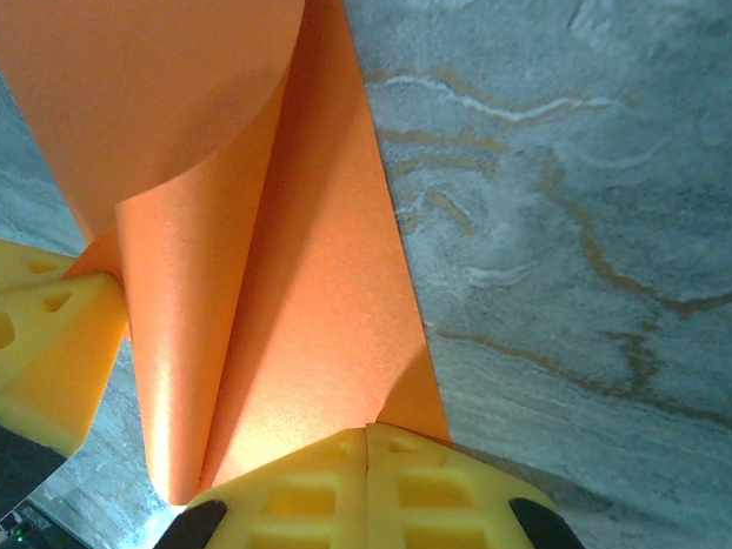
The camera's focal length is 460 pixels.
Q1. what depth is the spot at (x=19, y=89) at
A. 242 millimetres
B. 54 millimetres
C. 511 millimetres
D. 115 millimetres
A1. D

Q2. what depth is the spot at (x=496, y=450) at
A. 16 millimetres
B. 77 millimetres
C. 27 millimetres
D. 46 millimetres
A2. B

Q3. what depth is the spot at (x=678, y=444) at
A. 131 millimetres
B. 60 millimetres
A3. B

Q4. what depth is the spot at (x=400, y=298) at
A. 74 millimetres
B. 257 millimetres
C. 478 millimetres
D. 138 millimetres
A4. A

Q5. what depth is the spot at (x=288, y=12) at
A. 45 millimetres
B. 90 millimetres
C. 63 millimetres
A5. C

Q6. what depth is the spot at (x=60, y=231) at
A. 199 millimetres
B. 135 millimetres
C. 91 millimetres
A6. B

